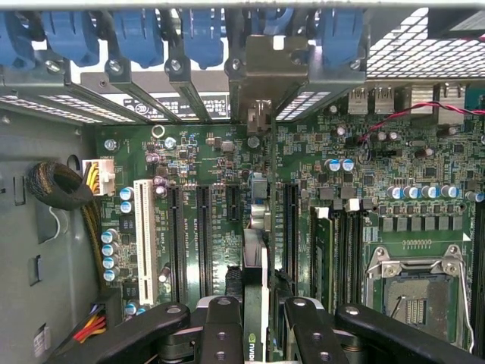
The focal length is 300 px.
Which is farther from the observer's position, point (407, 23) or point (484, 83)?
point (484, 83)

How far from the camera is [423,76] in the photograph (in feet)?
0.561

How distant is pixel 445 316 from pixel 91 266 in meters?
0.265

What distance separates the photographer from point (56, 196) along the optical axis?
0.490ft

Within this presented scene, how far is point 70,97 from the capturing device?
117 mm

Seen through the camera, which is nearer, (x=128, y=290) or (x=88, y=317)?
(x=88, y=317)

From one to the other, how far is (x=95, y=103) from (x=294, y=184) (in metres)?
0.135

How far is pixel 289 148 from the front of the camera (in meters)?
0.212

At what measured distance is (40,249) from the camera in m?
0.159

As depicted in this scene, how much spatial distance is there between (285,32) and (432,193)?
181 millimetres

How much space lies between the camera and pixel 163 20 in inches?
3.53

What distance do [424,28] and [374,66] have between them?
0.163 ft

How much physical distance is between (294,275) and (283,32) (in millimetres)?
168

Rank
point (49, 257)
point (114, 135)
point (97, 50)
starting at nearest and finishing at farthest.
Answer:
point (97, 50), point (49, 257), point (114, 135)

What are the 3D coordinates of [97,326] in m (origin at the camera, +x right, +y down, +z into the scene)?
(-0.091, 0.090, 0.188)

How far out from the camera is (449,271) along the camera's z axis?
22.1 cm

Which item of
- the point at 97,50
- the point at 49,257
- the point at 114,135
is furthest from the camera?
the point at 114,135

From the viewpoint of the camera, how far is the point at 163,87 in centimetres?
11.6

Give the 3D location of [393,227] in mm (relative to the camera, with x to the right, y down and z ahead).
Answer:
(111, 31, 218)

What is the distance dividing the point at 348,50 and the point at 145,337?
0.104m

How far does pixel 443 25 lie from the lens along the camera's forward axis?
0.080 metres

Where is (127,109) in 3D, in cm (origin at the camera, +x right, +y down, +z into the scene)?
(-6.0, -4.0, 15.7)

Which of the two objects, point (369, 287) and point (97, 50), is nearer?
point (97, 50)
